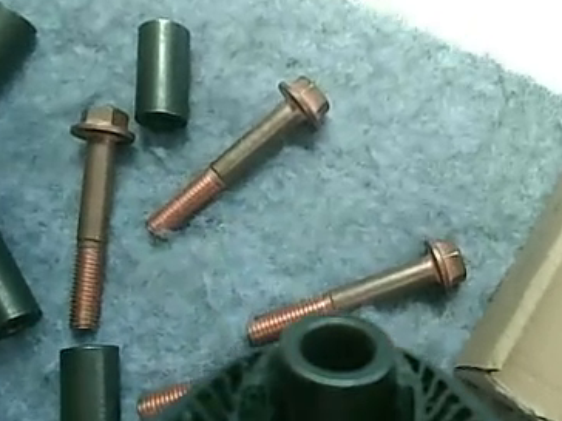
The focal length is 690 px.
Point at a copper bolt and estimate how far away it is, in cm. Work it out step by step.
Position in the image: (304, 104)
Edges: (175, 228), (317, 86)
Apparent size = sqrt((317 - 175)^2 + (228 - 86)^2) = 201 px
Actual size ≈ 6.9 cm
Depth = focal length * actual size / apparent size = 690 * 6.9 / 201 = 23.7 cm
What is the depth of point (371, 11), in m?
0.260
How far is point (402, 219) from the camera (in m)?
0.245
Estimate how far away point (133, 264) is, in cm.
23.8
